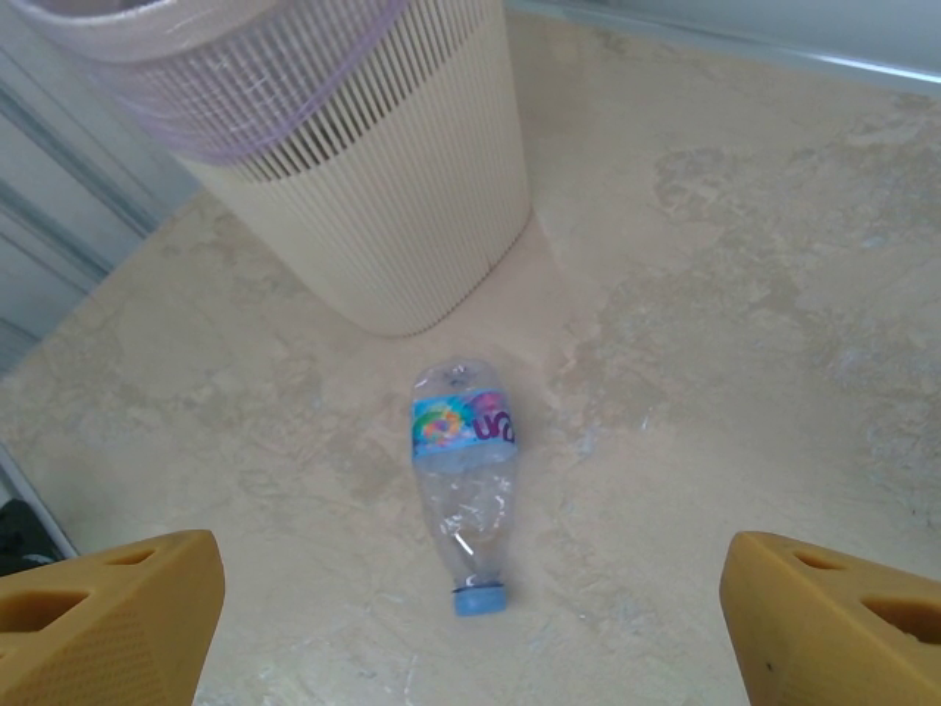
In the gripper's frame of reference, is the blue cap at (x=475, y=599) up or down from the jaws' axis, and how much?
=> Down 22 centimeters.
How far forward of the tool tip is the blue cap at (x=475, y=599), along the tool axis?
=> About 17 centimeters.
